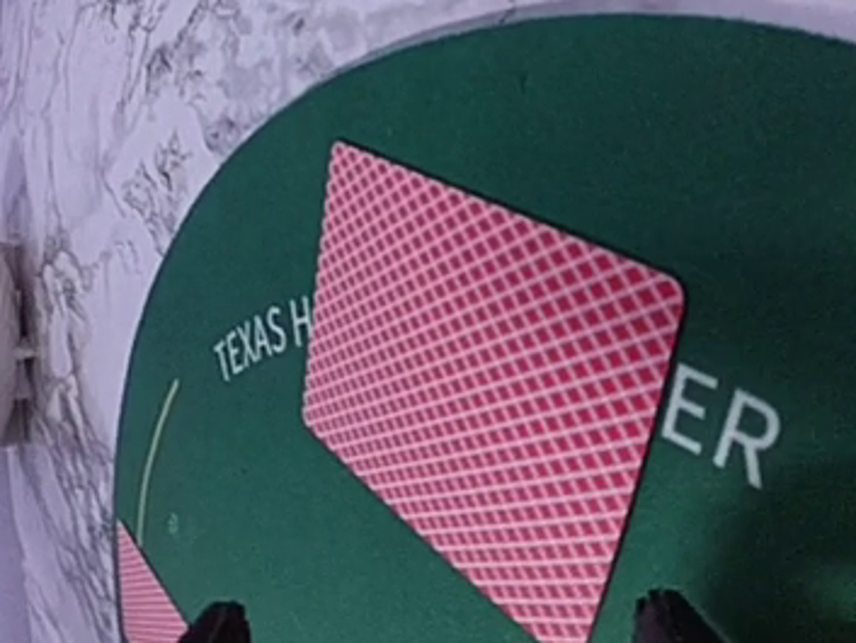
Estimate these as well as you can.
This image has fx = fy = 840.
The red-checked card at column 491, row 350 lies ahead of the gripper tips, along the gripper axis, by 4.8 centimeters.
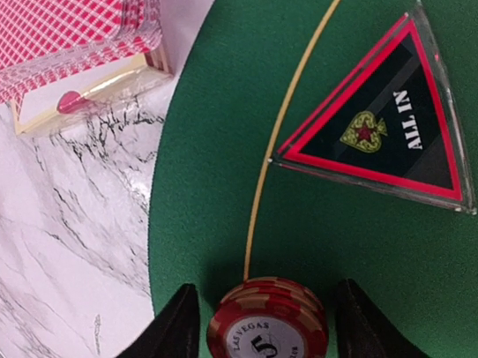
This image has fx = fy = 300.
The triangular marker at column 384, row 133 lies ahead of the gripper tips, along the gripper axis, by 1.8 centimeters.
